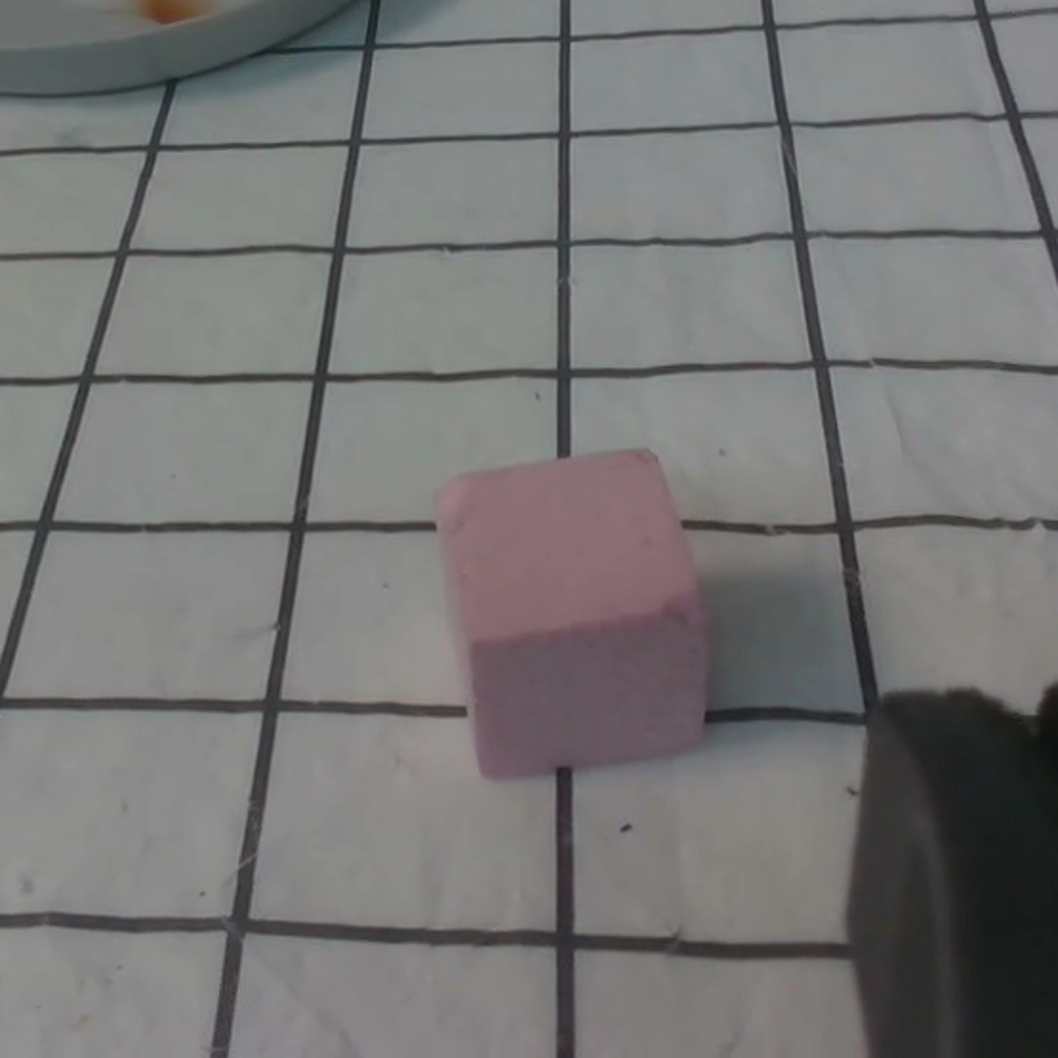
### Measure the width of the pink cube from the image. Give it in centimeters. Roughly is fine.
Roughly 4 centimetres

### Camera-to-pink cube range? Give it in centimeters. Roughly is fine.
Roughly 25 centimetres

